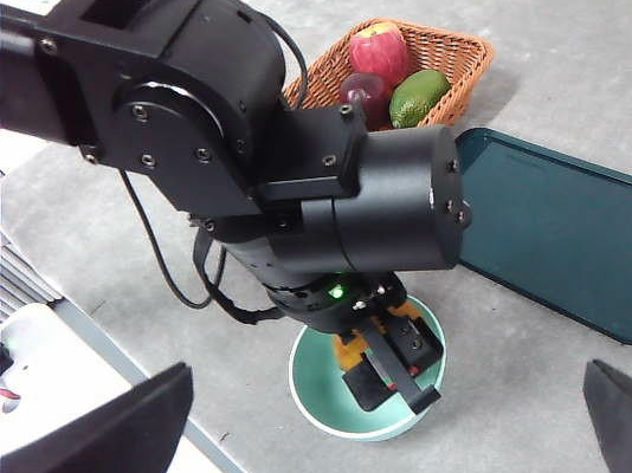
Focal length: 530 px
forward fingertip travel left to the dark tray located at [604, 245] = 13.2 in
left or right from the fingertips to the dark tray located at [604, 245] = right
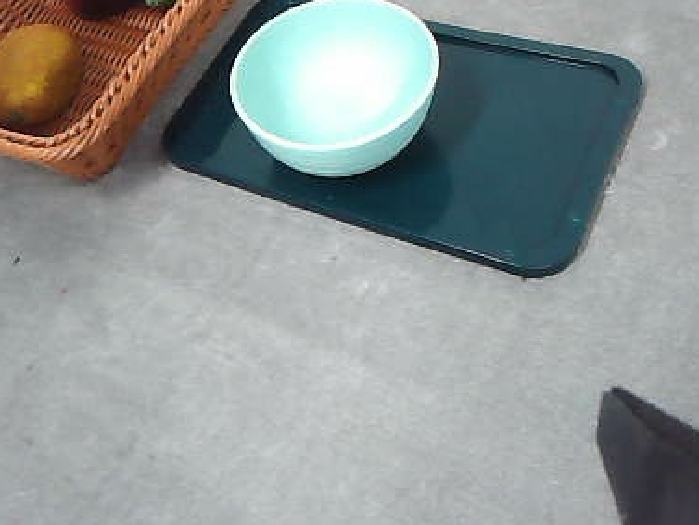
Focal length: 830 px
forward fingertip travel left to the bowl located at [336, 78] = 16.1 in
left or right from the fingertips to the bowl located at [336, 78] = right
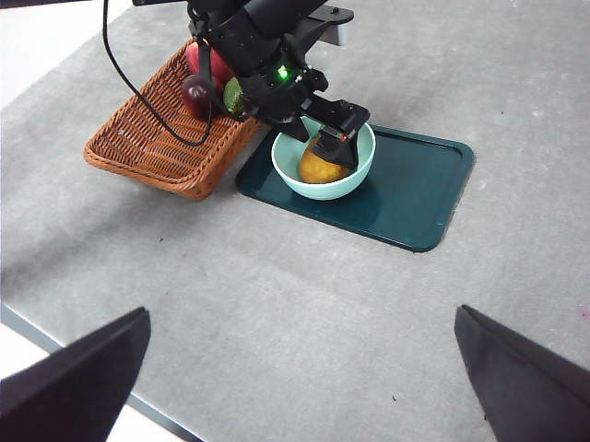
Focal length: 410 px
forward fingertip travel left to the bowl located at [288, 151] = 15.1 in
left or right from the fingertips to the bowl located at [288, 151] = left
